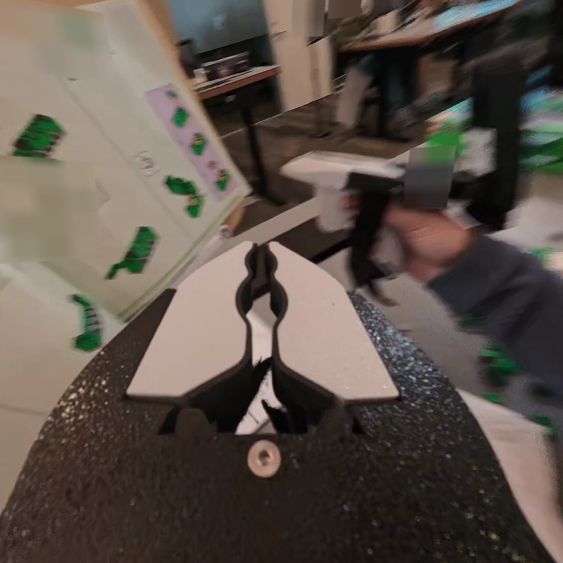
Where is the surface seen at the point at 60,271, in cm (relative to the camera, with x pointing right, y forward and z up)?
(-13.4, 15.8, 0.6)

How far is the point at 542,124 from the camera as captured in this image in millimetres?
502

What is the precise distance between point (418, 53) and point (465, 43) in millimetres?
938

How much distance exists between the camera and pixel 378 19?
99.66 inches

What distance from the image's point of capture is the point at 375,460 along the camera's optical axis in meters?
0.053

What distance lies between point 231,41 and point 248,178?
2.016 m

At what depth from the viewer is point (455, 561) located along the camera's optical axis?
0.044 meters

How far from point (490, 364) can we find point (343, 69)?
327.1 centimetres

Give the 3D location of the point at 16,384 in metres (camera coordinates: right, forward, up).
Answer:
(-0.117, 0.117, -0.045)

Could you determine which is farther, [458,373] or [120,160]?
[458,373]

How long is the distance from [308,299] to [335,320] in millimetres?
12

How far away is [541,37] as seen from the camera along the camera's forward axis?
10.573 feet

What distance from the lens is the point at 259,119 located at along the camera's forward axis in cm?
384.6

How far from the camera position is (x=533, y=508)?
0.229 m

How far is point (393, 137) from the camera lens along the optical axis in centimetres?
253.2

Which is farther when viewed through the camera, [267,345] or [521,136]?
[267,345]

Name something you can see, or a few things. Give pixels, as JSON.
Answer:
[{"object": "booklet", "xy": [80, 162]}]

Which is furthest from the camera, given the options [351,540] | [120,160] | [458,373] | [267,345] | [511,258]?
[267,345]
